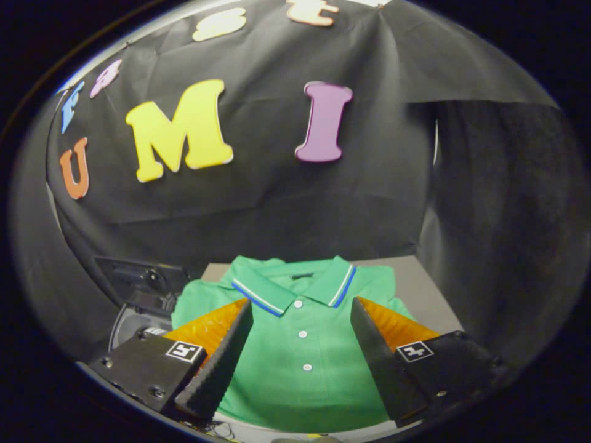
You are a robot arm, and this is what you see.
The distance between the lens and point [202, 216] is 60.5 cm.
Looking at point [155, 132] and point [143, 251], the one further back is point [143, 251].
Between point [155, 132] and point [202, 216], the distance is 36.4 cm.
